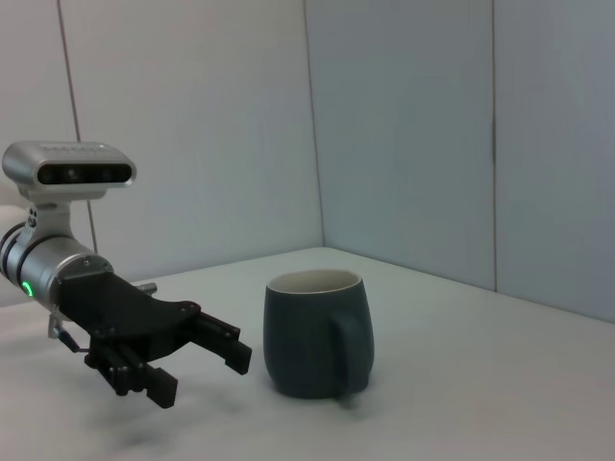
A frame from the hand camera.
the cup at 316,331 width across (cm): 8.7
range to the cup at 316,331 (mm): 442
